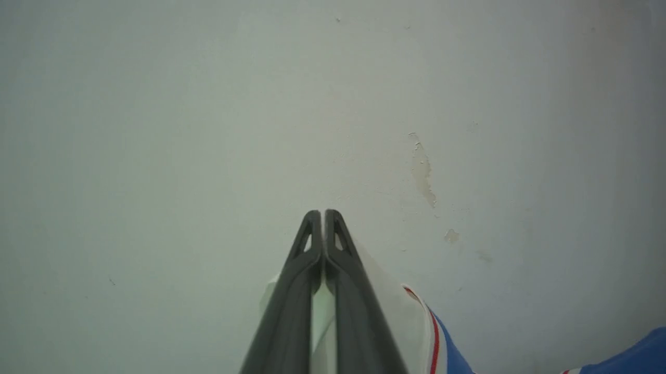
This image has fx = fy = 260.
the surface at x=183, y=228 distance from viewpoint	0.284 metres.
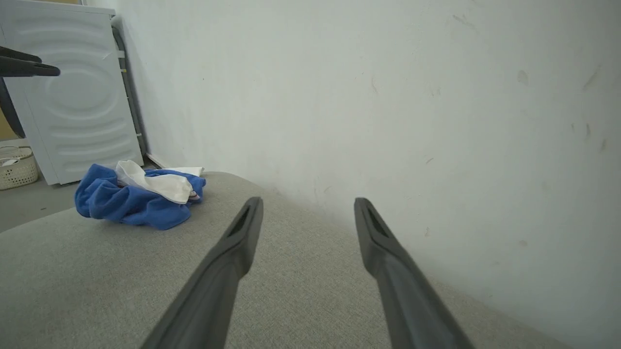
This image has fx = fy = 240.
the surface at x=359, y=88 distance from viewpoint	0.415 metres.
